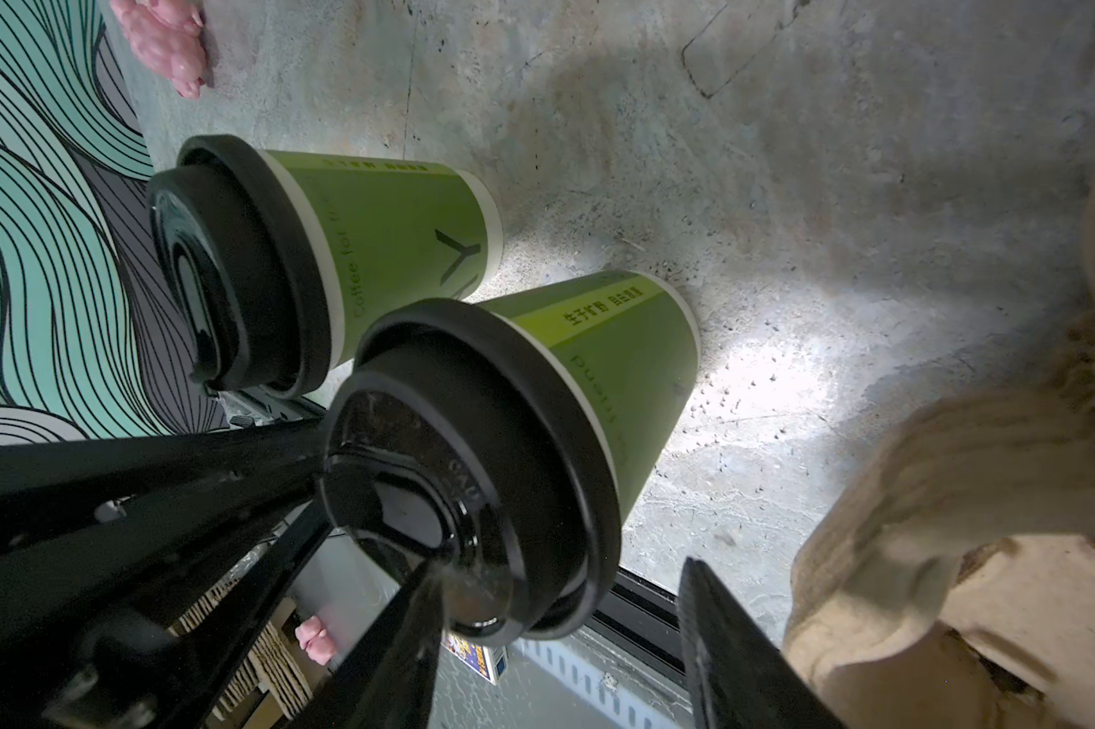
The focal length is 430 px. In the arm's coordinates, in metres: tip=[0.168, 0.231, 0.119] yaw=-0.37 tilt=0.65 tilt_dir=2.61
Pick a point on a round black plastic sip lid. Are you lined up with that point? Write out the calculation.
Round black plastic sip lid: at (459, 467)
Going straight down, the gripper lands at: (554, 586)
Offset right in the image ≈ -0.018 m
Offset up in the image ≈ 0.025 m
Image right, in the arm's axes = (cos(yaw), sin(yaw)) = (cos(-0.37), sin(-0.37)) = (0.932, -0.362)
Image up, in the arm's axes = (-sin(yaw), cos(yaw)) = (0.362, 0.932)
Move = offset right * image right + offset up * image up = -0.018 * (0.932, -0.362) + 0.025 * (0.362, 0.932) = (-0.008, 0.030) m
New position = tip + move = (0.168, 0.231) + (-0.008, 0.030) = (0.160, 0.261) m
Distance to move = sqrt((-0.008)^2 + 0.030^2) = 0.031 m
Lined up (within 0.02 m)? 0.031 >= 0.02, so no
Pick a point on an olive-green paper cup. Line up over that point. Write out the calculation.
Olive-green paper cup: at (619, 372)
Going straight down, the gripper lands at: (554, 586)
Offset right in the image ≈ -0.006 m (measured in the arm's xy plane; from this camera angle, the point appears right of the landing spot)
Offset up in the image ≈ 0.032 m
Image right, in the arm's axes = (cos(yaw), sin(yaw)) = (cos(-0.37), sin(-0.37)) = (0.932, -0.362)
Image up, in the arm's axes = (-sin(yaw), cos(yaw)) = (0.362, 0.932)
Move = offset right * image right + offset up * image up = -0.006 * (0.932, -0.362) + 0.032 * (0.362, 0.932) = (0.006, 0.032) m
New position = tip + move = (0.168, 0.231) + (0.006, 0.032) = (0.174, 0.263) m
Distance to move = sqrt(0.006^2 + 0.032^2) = 0.033 m
Lined up to begin with (within 0.02 m)? 0.033 >= 0.02, so no
